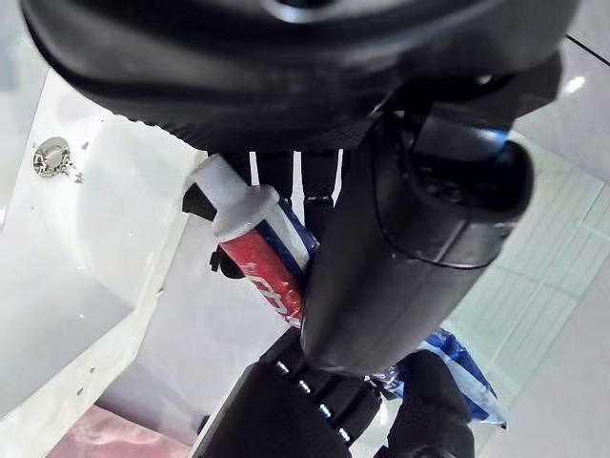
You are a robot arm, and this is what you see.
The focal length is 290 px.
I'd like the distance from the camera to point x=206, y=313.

around 0.629 m

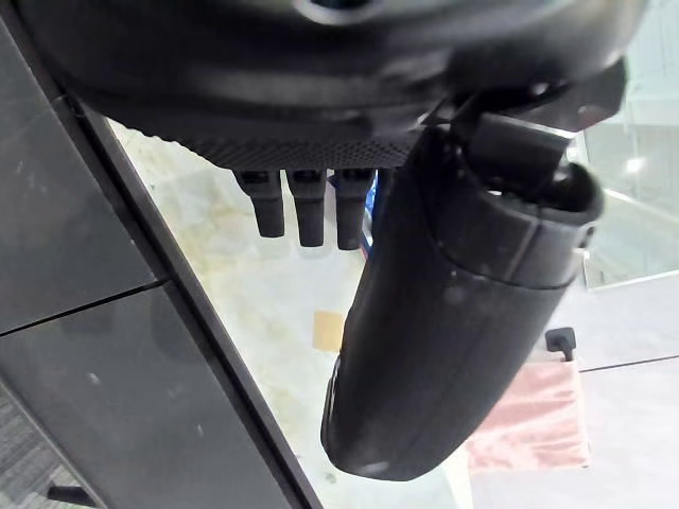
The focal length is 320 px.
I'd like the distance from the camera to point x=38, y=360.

around 0.372 m

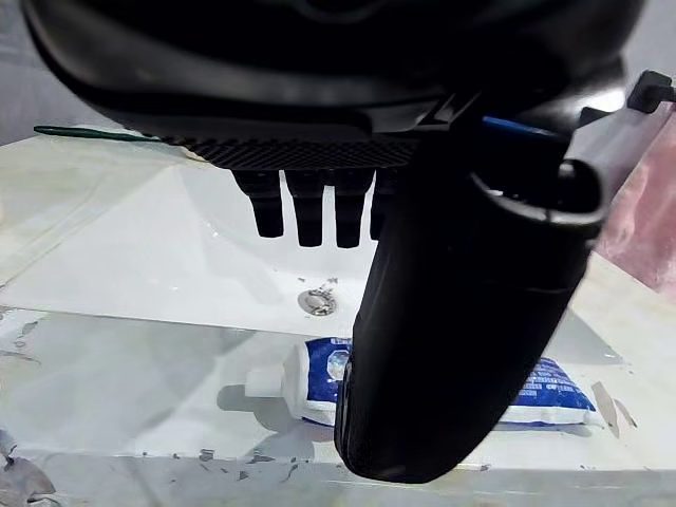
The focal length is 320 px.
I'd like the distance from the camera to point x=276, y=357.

around 0.192 m

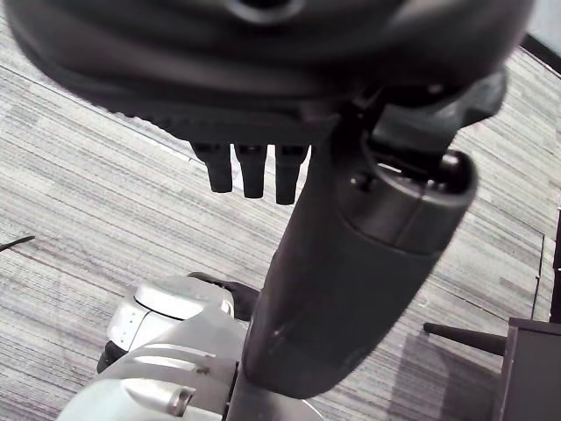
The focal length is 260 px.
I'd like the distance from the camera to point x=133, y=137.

around 0.625 m

